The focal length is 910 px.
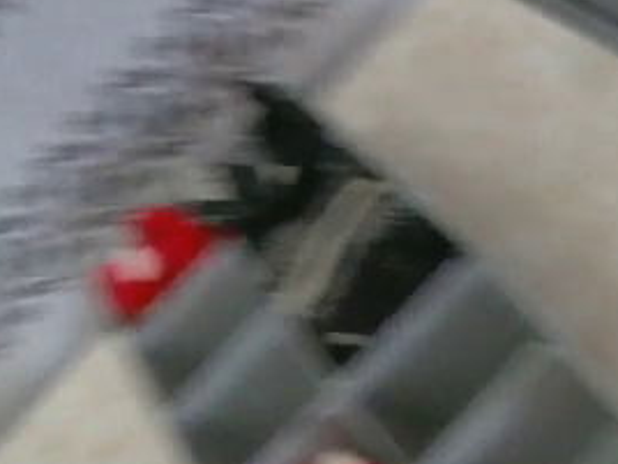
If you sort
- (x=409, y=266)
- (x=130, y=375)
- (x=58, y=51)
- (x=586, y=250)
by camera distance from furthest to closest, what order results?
1. (x=130, y=375)
2. (x=58, y=51)
3. (x=586, y=250)
4. (x=409, y=266)

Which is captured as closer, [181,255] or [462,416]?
[462,416]

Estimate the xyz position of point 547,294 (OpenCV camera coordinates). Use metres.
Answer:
(0.116, 0.030, 0.430)

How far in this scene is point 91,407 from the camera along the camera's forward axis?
0.597 m

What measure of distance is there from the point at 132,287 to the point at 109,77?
135mm

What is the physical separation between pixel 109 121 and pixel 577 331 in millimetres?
312

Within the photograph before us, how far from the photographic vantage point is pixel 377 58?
0.603 metres

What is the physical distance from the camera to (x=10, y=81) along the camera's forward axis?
1.784ft

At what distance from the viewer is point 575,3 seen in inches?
22.44

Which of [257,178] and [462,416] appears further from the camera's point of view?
[257,178]

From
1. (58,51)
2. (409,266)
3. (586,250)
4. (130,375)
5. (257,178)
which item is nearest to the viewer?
(409,266)

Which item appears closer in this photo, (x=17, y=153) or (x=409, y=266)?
(x=409, y=266)

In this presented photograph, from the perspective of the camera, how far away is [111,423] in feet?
1.894

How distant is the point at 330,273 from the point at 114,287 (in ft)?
0.492

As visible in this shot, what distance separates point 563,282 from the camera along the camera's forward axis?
42.8 centimetres

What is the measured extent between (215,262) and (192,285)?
1.6 cm

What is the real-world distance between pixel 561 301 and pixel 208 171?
199 mm

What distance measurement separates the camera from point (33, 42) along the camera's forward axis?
53.9cm

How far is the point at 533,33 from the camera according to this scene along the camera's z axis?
527 mm

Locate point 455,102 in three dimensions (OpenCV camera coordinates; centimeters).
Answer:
(8.6, -7.5, 53.7)

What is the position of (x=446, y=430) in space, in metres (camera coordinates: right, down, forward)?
(0.064, 0.093, 0.419)

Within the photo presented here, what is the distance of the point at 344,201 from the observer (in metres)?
0.435

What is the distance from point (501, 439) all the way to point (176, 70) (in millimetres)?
334
